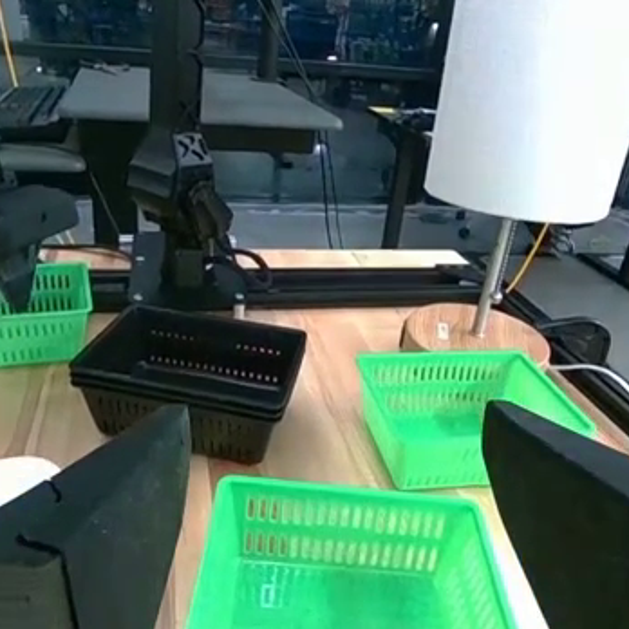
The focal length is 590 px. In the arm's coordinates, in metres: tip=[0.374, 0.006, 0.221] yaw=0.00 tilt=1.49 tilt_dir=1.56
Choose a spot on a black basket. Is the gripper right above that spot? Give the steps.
Black basket: pixel (206, 362)
Where the gripper would land: below the picture
Offset right in the picture: about -0.069 m
Offset up in the picture: about 0.348 m
Picture right, in the arm's axes = (cos(yaw), sin(yaw)) = (cos(0.00), sin(0.00)) = (1.000, 0.000)
Picture up, in the arm's axes = (-sin(yaw), cos(yaw)) = (0.000, 1.000)
Move = offset right * picture right + offset up * picture up = -0.069 * (1.000, 0.000) + 0.348 * (0.000, 1.000) = (-0.069, 0.348) m
Target = tip + move = (0.374, 0.006) + (-0.069, 0.348) = (0.305, 0.354) m
Length of the move = sqrt((-0.069)^2 + 0.348^2) = 0.355 m
Lined up (within 0.02 m)? 0.355 >= 0.02, so no
